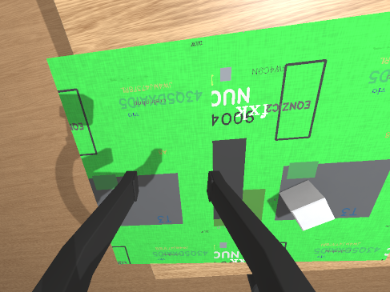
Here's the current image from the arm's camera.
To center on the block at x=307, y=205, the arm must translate right.
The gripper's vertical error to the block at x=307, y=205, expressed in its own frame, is 9.4 centimetres down.
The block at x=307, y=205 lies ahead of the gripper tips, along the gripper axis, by 8.2 centimetres.
